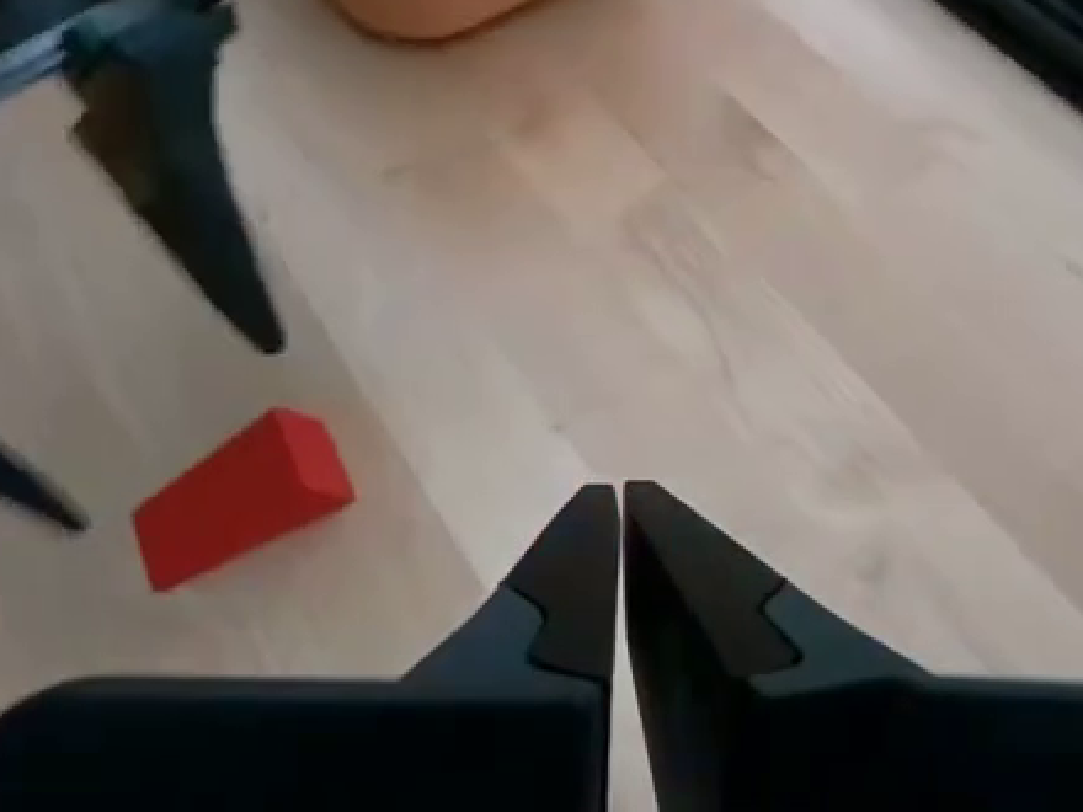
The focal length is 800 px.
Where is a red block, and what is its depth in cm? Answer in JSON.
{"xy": [269, 483], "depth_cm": 23.0}
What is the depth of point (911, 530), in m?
0.241
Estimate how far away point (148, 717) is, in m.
0.035
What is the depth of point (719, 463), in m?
0.252
